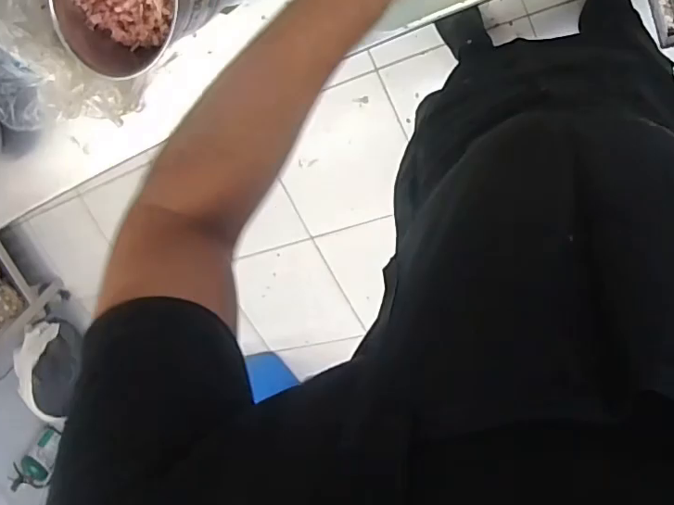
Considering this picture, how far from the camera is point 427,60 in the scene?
4.350ft

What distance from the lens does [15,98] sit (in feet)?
1.94

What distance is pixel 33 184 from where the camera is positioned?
2.485 ft

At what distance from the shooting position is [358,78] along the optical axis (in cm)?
141.0

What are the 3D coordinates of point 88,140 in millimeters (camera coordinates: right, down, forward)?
(-330, -134, 688)

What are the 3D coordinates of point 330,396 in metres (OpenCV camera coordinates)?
(-0.004, 0.076, 0.293)

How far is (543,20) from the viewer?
1205 mm

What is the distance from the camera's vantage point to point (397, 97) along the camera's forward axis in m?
1.40

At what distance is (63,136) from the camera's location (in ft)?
2.27

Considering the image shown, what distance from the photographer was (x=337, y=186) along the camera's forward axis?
5.248ft

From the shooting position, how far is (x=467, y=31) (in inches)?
49.52

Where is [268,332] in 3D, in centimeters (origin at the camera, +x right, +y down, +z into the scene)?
(-24.6, 29.0, 202.6)
